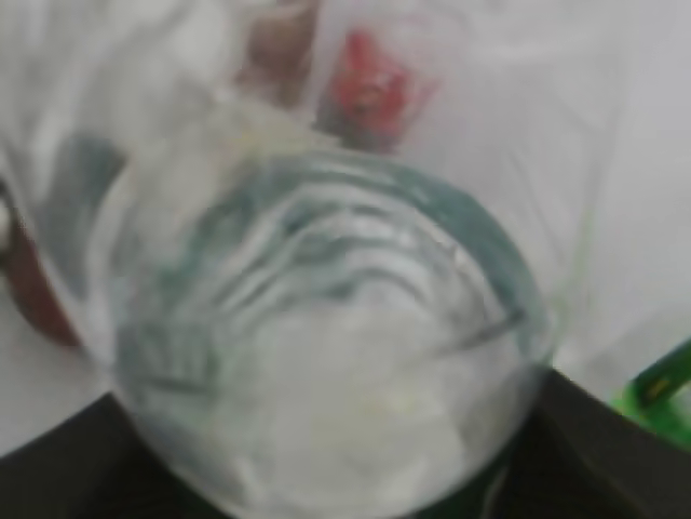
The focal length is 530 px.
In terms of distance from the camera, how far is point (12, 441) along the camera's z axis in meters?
0.262

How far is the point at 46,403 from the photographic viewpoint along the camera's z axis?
27.7cm

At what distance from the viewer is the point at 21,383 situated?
10.98 inches

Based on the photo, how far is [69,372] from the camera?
29.1cm

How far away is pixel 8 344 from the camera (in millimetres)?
288
